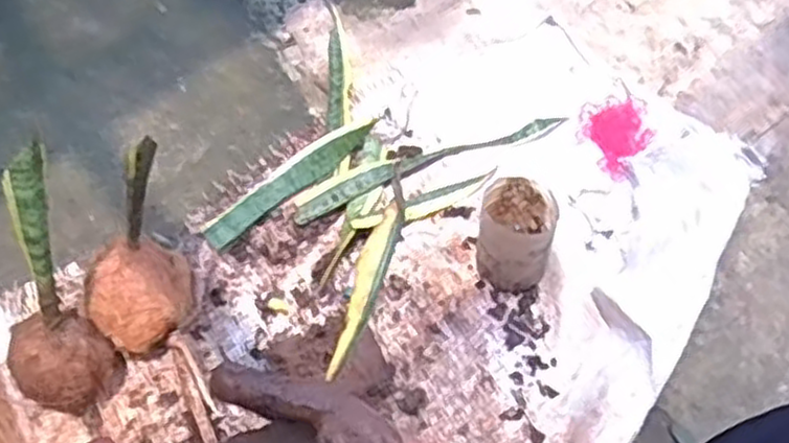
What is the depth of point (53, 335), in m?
0.594
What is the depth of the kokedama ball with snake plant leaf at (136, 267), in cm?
69.3
